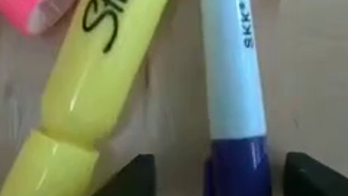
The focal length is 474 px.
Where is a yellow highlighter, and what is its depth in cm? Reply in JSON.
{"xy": [108, 21], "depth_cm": 9.1}
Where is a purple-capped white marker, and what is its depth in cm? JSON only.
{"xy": [234, 189], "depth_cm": 9.5}
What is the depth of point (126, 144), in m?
0.106
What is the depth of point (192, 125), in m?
0.106
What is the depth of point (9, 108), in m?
0.105
